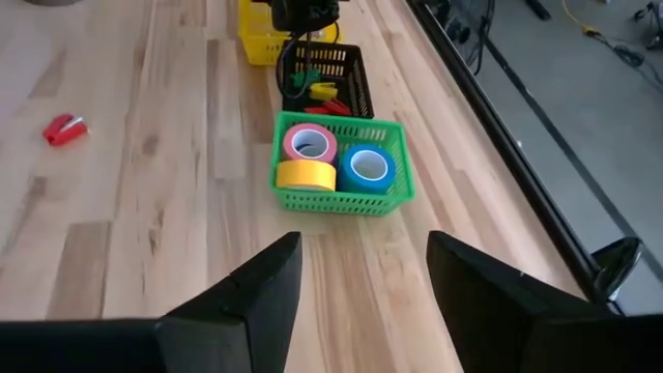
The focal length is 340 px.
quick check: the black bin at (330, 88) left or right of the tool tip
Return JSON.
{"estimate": "left"}
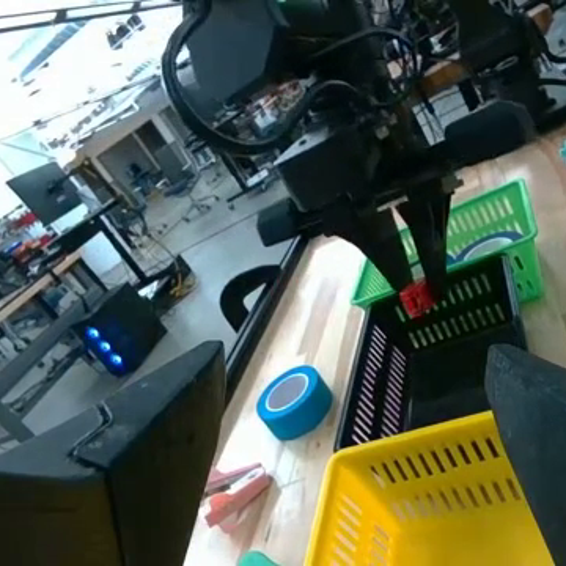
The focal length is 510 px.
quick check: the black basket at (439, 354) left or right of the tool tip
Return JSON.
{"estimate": "right"}
